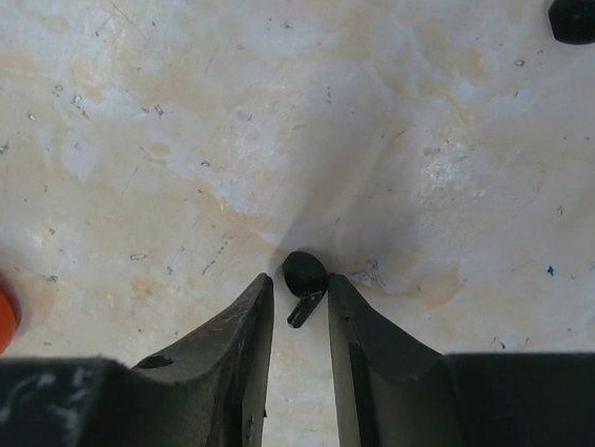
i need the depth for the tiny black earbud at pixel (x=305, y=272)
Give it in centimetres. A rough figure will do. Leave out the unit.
15

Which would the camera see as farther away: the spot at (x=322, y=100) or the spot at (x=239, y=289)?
spot at (x=239, y=289)

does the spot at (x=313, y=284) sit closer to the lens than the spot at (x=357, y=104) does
no

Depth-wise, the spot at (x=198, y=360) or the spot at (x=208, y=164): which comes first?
spot at (x=198, y=360)

